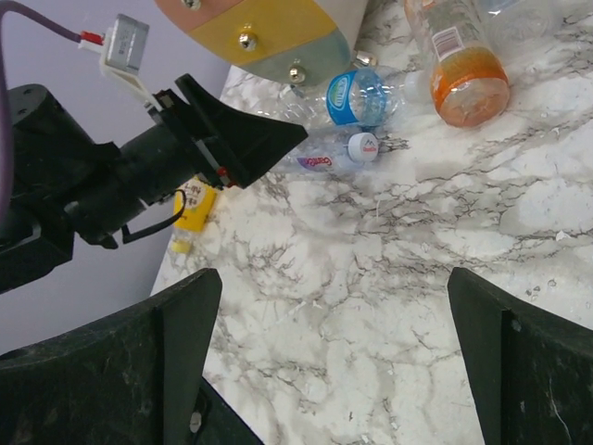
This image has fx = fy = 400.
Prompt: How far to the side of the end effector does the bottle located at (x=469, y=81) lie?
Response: In the left-right direction, the bottle located at (x=469, y=81) is displaced from the claw by 10.9 centimeters right.

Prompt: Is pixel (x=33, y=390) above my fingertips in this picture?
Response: No.

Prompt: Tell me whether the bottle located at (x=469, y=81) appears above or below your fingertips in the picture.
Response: The bottle located at (x=469, y=81) appears above the fingertips in the picture.

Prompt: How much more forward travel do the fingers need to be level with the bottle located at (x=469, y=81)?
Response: Along the gripper's pointing direction, the bottle located at (x=469, y=81) lies ahead of the fingertips by 22.3 centimeters.

